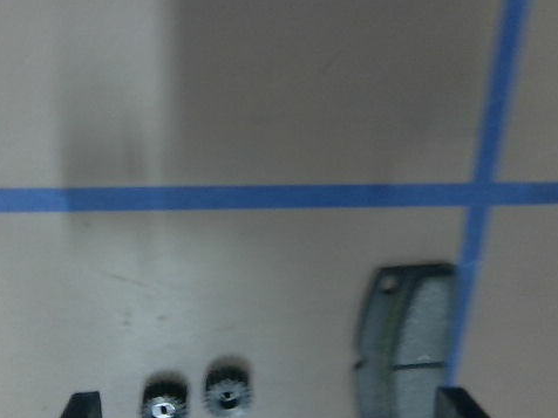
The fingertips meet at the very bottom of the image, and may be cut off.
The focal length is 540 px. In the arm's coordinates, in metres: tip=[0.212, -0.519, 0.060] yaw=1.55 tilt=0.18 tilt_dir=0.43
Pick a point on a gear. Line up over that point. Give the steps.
Gear: at (228, 397)
Where the gripper would land: (237, 291)
Error right in the picture ~ -0.005 m
Error up in the picture ~ -0.048 m
Picture right, in the arm's axes = (cos(yaw), sin(yaw)) = (cos(1.55), sin(1.55)) = (0.021, 1.000)
Picture up, in the arm's axes = (-sin(yaw), cos(yaw)) = (-1.000, 0.021)
Move = error right * picture right + error up * picture up = -0.005 * (0.021, 1.000) + (-0.048) * (-1.000, 0.021) = (0.048, -0.006) m
Goal = tip + move = (0.212, -0.519) + (0.048, -0.006) = (0.260, -0.525) m
Length of the move = sqrt(0.048**2 + (-0.006)**2) = 0.048 m
Lined up before the move (within 0.02 m)? 0.048 >= 0.02, so no
